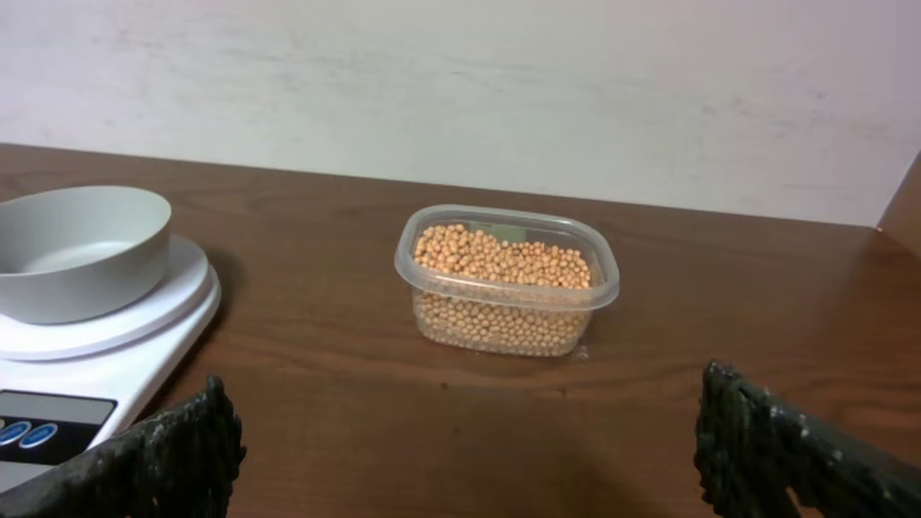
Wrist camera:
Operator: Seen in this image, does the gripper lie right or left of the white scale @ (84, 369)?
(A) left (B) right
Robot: (B) right
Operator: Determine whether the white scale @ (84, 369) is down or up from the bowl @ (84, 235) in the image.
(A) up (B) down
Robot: (B) down
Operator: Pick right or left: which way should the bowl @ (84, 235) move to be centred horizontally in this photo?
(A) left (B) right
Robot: (B) right
